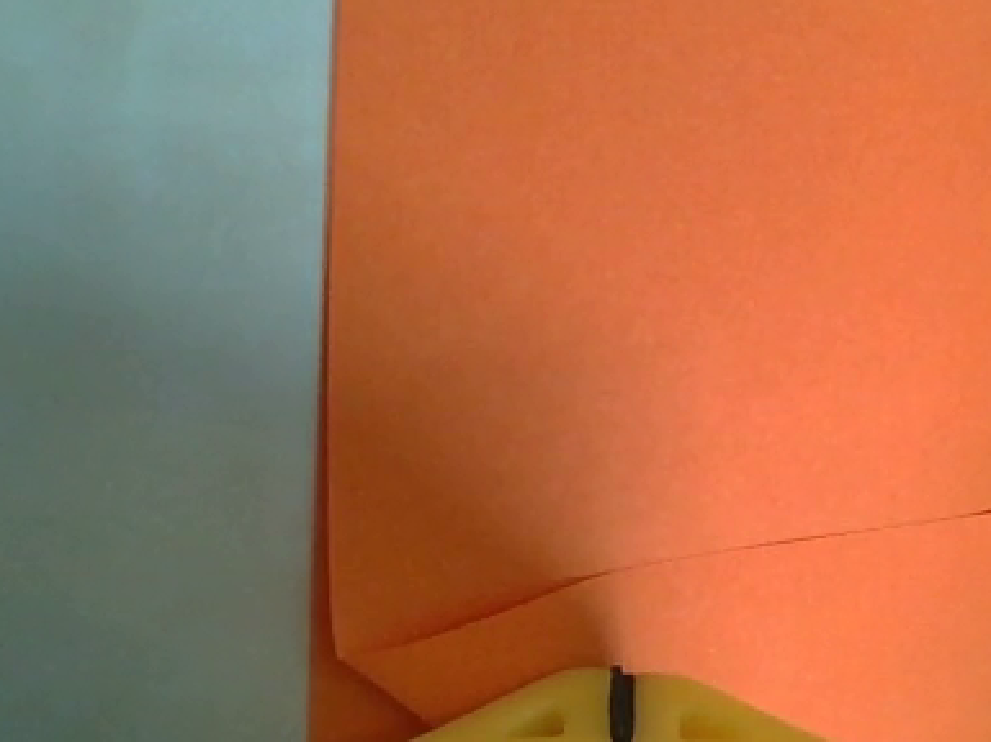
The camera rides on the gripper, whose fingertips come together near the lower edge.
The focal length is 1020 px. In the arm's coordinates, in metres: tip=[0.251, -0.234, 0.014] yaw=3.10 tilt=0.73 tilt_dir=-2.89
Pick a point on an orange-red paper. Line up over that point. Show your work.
Orange-red paper: at (742, 29)
Spot straight below the gripper: (602, 714)
Offset right in the picture ≈ 0.014 m
Offset up in the picture ≈ 0.063 m
Picture right, in the arm's axes = (cos(yaw), sin(yaw)) = (cos(3.10), sin(3.10)) = (-0.999, 0.042)
Picture up, in the arm's axes = (-sin(yaw), cos(yaw)) = (-0.042, -0.999)
Move = offset right × picture right + offset up × picture up = 0.014 × (-0.999, 0.042) + 0.063 × (-0.042, -0.999) = (-0.017, -0.062) m
Goal = tip + move = (0.251, -0.234) + (-0.017, -0.062) = (0.234, -0.296) m
Distance to move = √((-0.017)² + (-0.062)²) = 0.064 m
Lined up before moving (within 0.02 m)? 0.064 ≥ 0.02, so no
